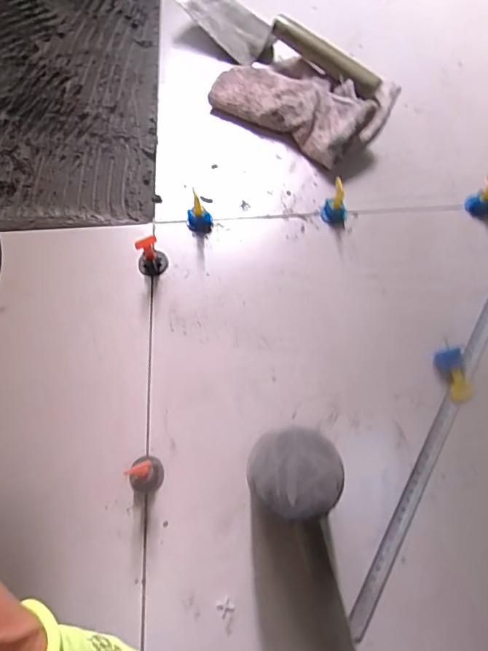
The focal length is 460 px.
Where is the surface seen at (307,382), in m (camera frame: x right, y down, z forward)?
(0.069, 0.062, 0.498)

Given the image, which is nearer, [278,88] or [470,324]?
[470,324]

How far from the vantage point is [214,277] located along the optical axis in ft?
1.814

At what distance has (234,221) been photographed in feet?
1.933

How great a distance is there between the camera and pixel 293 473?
34.8cm

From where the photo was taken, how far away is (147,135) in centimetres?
67.7

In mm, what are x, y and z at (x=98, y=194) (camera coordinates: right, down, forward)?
(-197, -177, 626)

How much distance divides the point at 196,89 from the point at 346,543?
0.623 metres

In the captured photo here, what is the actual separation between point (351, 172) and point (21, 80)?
531 millimetres

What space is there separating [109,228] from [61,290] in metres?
0.101

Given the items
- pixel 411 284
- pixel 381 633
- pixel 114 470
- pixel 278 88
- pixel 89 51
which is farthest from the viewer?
pixel 89 51

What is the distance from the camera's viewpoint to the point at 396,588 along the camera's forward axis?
0.424 meters

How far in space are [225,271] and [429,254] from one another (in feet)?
0.808

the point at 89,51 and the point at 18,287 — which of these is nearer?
the point at 18,287

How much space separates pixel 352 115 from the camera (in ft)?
1.918

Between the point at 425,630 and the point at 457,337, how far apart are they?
287mm

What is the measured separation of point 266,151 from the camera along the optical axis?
63.2cm

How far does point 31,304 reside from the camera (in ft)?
1.808

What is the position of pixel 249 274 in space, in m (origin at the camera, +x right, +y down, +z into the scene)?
(0.007, -0.062, 0.556)

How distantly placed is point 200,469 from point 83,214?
1.167 feet

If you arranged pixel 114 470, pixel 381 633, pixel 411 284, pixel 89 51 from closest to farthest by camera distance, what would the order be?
pixel 381 633 < pixel 114 470 < pixel 411 284 < pixel 89 51

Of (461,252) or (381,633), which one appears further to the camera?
(461,252)

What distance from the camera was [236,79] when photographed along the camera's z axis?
64.3cm
